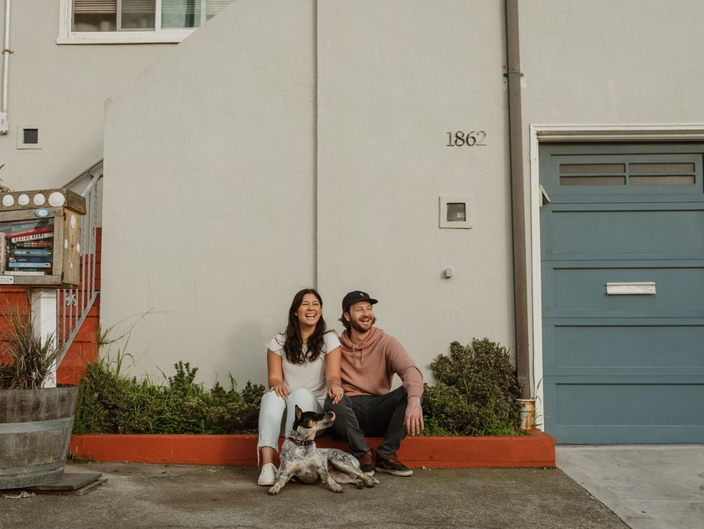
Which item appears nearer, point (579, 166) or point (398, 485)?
point (398, 485)

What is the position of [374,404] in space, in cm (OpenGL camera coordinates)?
(16, -98, -527)

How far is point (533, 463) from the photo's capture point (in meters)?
5.41

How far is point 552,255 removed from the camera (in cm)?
639

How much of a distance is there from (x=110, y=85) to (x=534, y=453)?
592 centimetres

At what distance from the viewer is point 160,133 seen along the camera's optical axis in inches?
251

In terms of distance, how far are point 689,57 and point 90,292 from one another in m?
5.43

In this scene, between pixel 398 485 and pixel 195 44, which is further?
pixel 195 44

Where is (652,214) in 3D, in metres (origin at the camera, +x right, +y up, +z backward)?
(2.53, 0.42, -6.42)

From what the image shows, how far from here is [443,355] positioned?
6075 millimetres

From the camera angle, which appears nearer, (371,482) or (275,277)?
(371,482)

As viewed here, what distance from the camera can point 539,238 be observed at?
6279 millimetres

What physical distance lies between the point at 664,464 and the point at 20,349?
4563mm

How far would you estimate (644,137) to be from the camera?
638 cm

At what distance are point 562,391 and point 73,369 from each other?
3992 millimetres

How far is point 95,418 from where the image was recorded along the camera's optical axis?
5.65 meters

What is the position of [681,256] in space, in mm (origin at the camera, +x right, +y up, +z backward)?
(2755, 63, -6376)

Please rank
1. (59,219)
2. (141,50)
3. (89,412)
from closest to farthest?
(59,219)
(89,412)
(141,50)

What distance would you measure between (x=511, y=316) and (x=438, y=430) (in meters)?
1.17

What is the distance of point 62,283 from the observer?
15.1 feet

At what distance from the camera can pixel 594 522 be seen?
417cm

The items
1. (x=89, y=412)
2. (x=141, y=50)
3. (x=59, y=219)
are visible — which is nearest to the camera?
(x=59, y=219)

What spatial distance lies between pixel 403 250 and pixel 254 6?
2.45m
